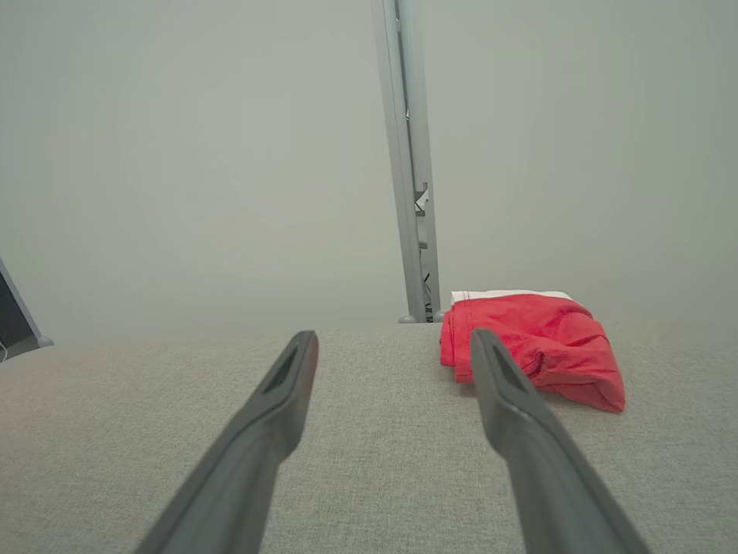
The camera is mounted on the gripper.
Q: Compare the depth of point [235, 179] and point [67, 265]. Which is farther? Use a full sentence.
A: Of the pair point [235, 179] and point [67, 265], the one farther out is point [67, 265].
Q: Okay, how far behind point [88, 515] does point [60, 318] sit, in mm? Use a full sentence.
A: The difference in camera distance, point [60, 318] minus point [88, 515], is 710 millimeters.
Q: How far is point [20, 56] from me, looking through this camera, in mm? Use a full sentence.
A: Point [20, 56] sits 745 millimeters from the camera.
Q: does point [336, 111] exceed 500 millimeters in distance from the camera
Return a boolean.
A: True
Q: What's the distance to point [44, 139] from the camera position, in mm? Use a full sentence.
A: Relative to the camera, point [44, 139] sits at a depth of 797 millimeters.
